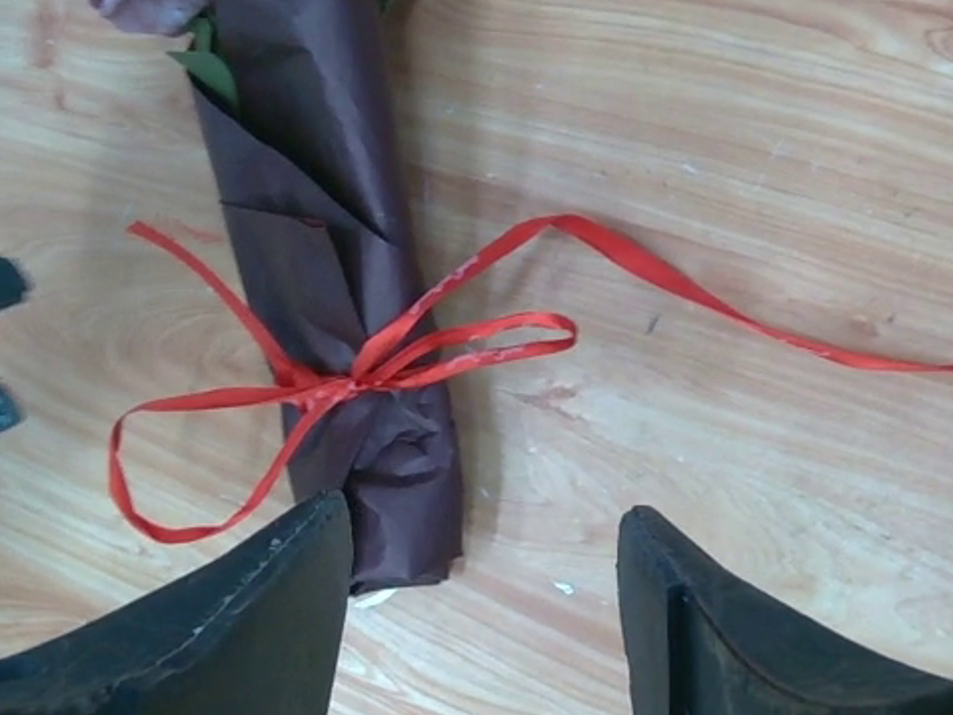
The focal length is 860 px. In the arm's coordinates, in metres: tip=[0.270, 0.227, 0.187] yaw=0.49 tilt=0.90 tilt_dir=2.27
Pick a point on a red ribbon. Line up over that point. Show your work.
Red ribbon: pixel (390, 370)
Spot straight below the gripper: (629, 458)
Gap right in the image ≈ -0.074 m
Gap up in the image ≈ 0.033 m
Image right, in the arm's axes = (cos(yaw), sin(yaw)) = (cos(0.49), sin(0.49)) = (0.882, 0.471)
Image up, in the arm's axes = (-sin(yaw), cos(yaw)) = (-0.471, 0.882)
Move = gap right * image right + gap up * image up = -0.074 * (0.882, 0.471) + 0.033 * (-0.471, 0.882) = (-0.081, -0.006) m
Goal = tip + move = (0.270, 0.227) + (-0.081, -0.006) = (0.189, 0.221) m
Distance to move = sqrt((-0.081)^2 + (-0.006)^2) = 0.081 m
Lined up to begin with (within 0.02 m)? 0.081 >= 0.02, so no
